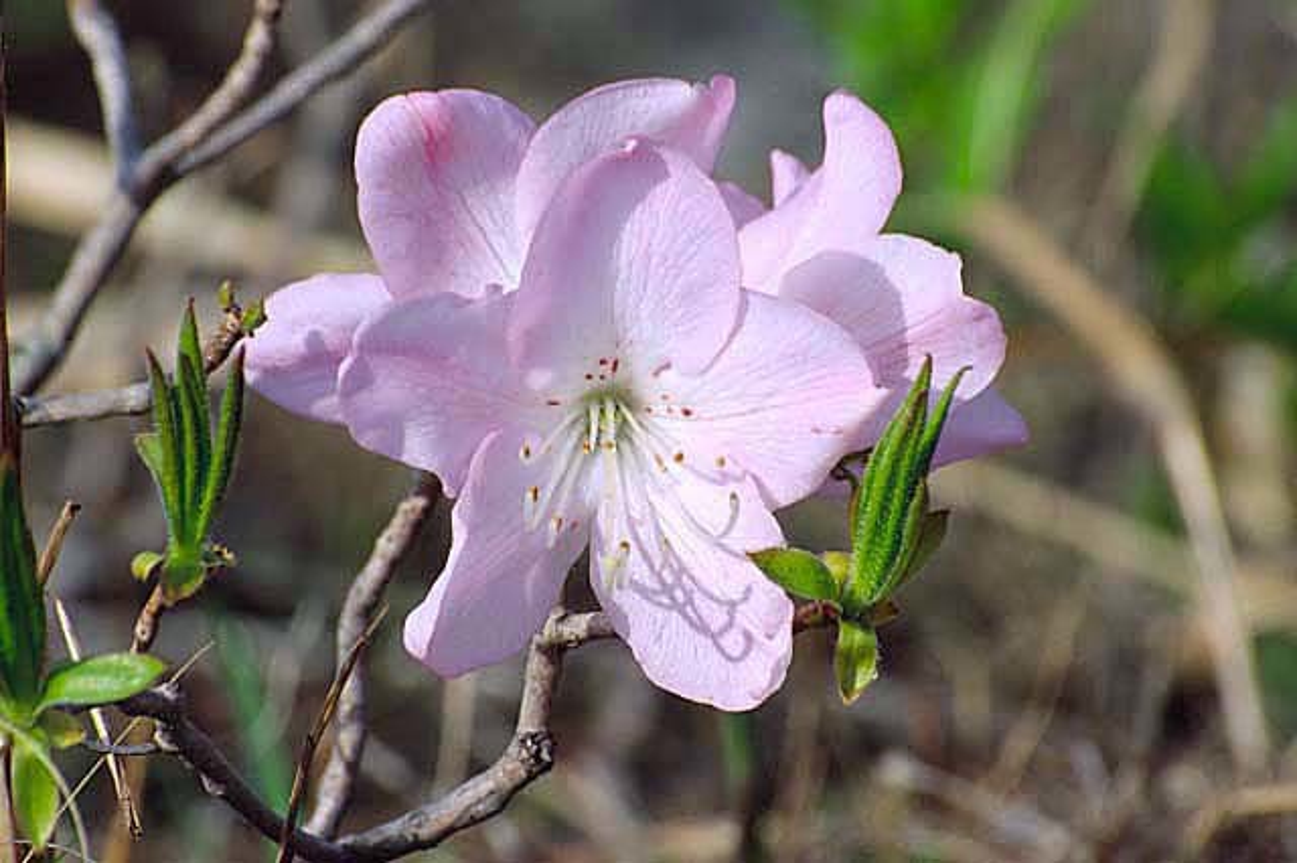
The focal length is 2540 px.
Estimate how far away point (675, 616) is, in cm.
23.4
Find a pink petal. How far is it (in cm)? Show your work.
Position in the image: (491, 570)
Endpoints: (456, 675), (517, 440)
Size in the image = sqrt((517 - 456)^2 + (675 - 440)^2) = 243 px
True size ≈ 2.2 cm
Depth = focal length * true size / size in the image = 2540 * 2.2 / 243 = 23.0 cm
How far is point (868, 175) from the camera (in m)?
0.234
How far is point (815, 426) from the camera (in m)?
0.230
